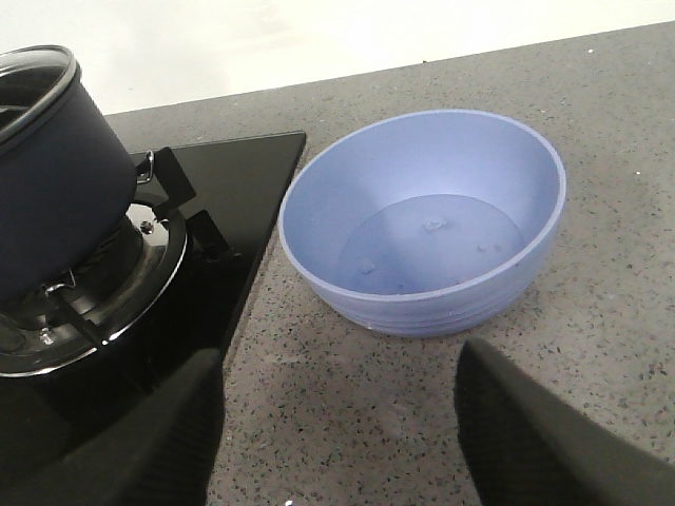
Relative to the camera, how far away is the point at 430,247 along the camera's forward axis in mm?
324

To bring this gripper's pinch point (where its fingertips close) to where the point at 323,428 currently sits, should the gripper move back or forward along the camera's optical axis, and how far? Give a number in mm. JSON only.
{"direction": "forward", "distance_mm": 151}

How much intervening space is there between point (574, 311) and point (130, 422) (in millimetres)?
250

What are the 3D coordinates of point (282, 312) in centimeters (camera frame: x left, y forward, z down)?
(3.8, 33.2, 4.5)

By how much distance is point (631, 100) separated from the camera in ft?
1.279

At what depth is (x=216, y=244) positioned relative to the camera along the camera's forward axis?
1.270 ft

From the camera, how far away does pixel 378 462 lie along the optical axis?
9.75 inches

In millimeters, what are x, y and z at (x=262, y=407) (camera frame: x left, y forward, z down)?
(44, 286, 91)

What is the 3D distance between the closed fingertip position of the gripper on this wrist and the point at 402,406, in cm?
15.9

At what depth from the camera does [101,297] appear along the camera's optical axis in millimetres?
356

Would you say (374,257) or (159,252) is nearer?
(374,257)

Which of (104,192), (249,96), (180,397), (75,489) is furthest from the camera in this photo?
(249,96)

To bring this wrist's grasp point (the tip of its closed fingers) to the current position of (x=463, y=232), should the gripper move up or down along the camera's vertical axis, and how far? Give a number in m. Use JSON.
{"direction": "up", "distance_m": 0.038}

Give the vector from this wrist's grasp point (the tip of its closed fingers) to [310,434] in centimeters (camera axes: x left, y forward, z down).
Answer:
(1.7, 15.0, 6.7)

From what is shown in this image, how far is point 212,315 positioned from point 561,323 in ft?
0.691

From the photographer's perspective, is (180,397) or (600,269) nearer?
(180,397)

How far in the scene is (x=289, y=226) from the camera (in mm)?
283

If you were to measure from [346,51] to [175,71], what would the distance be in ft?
0.626

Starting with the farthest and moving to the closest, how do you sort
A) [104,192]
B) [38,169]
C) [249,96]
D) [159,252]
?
[249,96], [159,252], [104,192], [38,169]

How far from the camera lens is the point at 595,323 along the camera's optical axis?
0.883 ft

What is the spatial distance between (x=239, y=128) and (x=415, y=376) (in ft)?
1.117

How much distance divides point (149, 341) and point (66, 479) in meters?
0.286

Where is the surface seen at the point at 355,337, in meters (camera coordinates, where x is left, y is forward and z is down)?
(-0.008, 0.302, 0.056)

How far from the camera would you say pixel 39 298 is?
0.343 metres

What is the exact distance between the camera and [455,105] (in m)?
0.447

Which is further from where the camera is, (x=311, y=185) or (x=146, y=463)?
(x=311, y=185)

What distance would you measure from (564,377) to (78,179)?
281 mm
